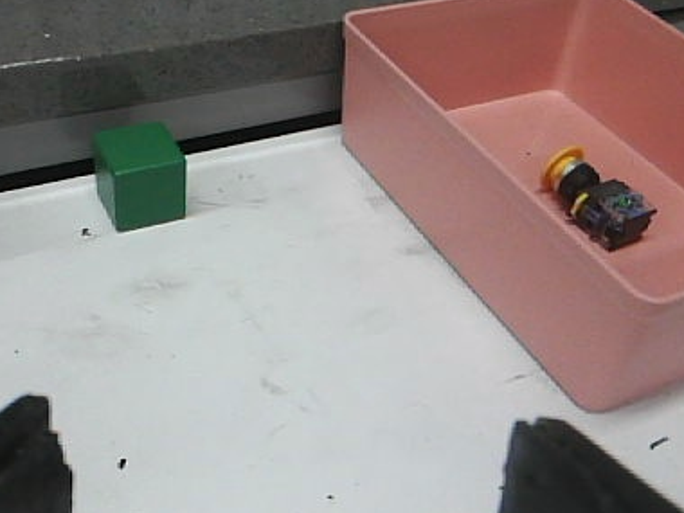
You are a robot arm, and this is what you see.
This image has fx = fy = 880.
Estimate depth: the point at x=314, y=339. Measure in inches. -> 20.7 in, roughly.
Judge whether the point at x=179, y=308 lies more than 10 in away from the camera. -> yes
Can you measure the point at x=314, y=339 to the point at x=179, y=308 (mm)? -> Close to 84 mm.
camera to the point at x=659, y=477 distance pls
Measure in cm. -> It's roughly 48.1 cm from the lens.
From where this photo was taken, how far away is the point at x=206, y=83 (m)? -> That's 0.611 m.
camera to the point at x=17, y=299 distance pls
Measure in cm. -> That's 52.1 cm.
